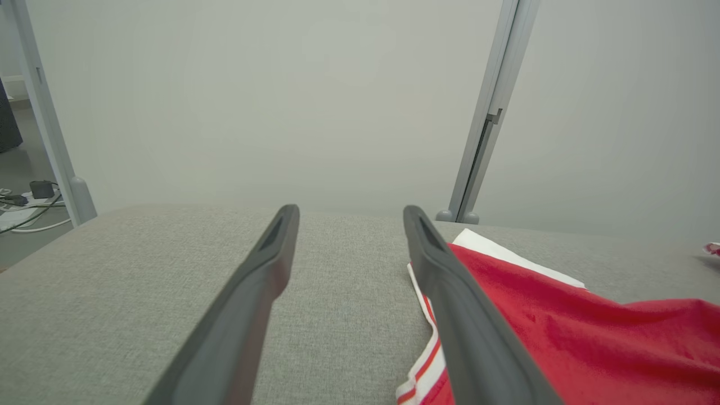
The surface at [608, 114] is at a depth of 0.59 m.
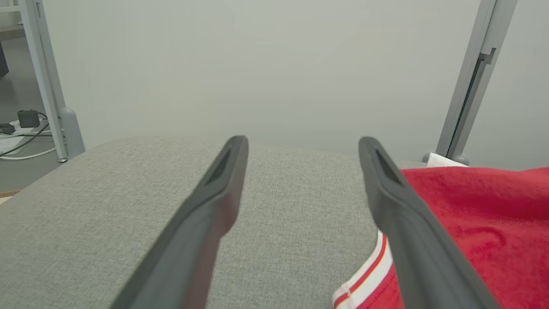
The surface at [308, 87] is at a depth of 0.67 m.
